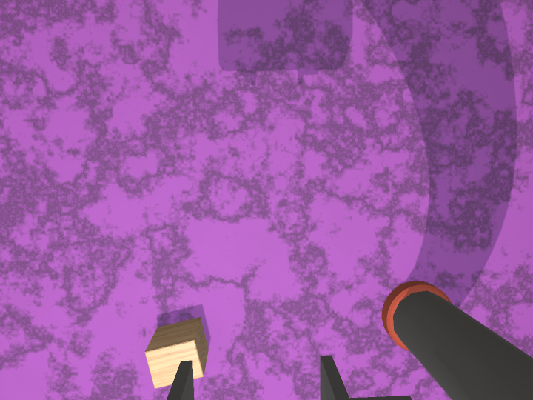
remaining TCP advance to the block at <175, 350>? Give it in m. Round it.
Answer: 0.29 m
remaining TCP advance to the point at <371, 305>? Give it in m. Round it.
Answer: 0.37 m
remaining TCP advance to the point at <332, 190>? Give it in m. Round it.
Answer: 0.36 m
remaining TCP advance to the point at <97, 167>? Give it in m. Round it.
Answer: 0.35 m
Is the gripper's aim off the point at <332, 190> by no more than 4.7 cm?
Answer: no
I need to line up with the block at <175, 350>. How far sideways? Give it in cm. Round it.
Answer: left: 9 cm
